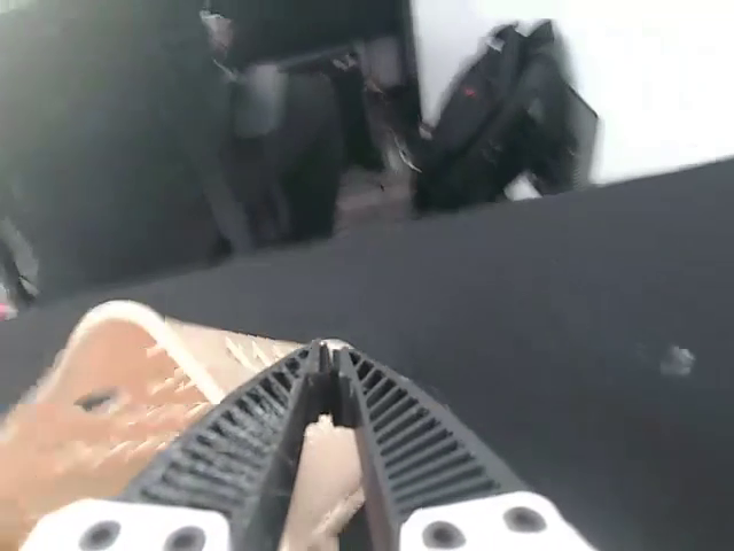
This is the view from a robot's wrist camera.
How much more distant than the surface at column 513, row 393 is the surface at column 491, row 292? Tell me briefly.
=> Approximately 46mm.
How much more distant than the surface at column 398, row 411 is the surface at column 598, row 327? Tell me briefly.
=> Approximately 201mm.
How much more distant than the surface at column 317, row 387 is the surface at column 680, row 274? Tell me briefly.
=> Approximately 188mm.
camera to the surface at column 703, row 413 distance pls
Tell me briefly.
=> I'd estimate 261mm.
